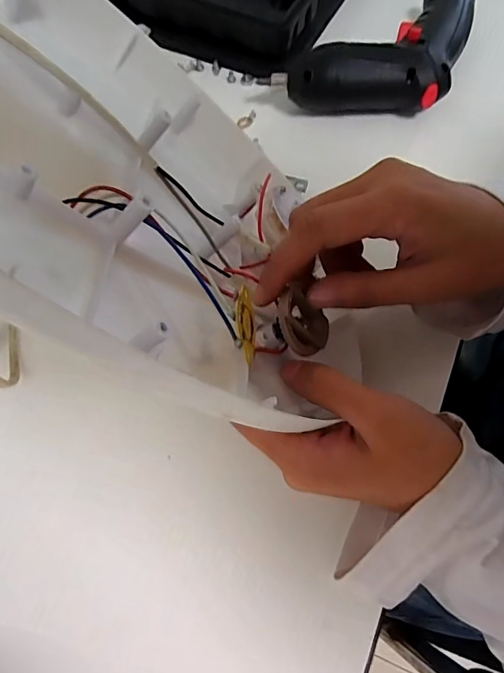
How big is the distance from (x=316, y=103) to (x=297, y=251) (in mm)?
205

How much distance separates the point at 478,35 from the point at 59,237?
788mm

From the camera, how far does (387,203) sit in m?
0.176

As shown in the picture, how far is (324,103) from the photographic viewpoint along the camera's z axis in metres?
0.329

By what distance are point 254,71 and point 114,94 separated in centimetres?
17.1

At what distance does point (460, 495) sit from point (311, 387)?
81 mm

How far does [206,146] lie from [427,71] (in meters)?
0.177

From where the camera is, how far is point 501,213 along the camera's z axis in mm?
188

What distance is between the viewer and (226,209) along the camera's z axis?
0.256 m

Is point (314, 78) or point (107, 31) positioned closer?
point (107, 31)

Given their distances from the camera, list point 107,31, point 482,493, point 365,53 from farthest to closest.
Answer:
point 365,53, point 107,31, point 482,493

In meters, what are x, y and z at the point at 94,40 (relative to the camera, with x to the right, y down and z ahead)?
(-0.076, -0.145, 0.223)

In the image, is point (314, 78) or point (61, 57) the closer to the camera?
point (61, 57)

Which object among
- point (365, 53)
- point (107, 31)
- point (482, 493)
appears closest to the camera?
point (482, 493)

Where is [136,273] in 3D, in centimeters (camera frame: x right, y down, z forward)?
(-4.6, -2.4, 17.6)

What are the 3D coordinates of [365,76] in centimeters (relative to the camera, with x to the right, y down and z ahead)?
(8.4, -18.6, 31.3)

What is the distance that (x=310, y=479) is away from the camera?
0.606ft

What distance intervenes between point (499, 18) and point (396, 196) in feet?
2.276

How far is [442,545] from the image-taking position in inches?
6.98

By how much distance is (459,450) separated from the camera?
17.9cm

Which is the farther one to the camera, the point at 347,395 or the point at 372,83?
the point at 372,83

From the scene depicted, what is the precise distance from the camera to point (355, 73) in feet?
1.030

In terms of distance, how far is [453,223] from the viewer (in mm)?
182
